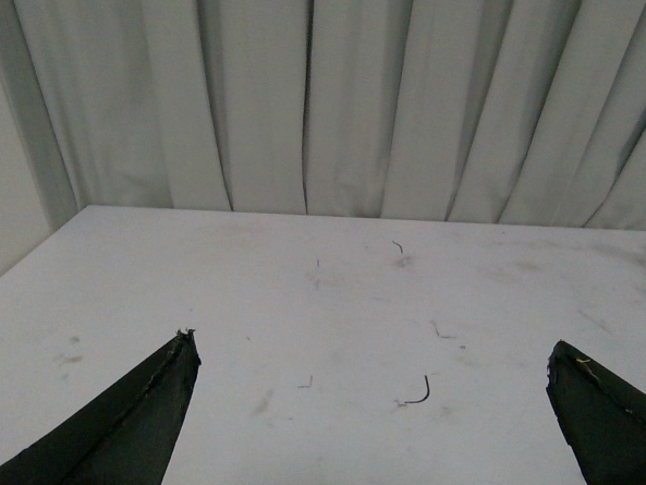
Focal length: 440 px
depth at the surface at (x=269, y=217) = 71 centimeters
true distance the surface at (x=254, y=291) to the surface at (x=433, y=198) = 32 centimeters
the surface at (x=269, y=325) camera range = 48 centimeters
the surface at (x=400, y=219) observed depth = 71 centimeters
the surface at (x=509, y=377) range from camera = 43 centimeters
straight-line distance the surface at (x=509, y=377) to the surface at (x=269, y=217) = 43 centimeters
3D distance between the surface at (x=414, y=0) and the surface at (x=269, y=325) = 41 centimeters
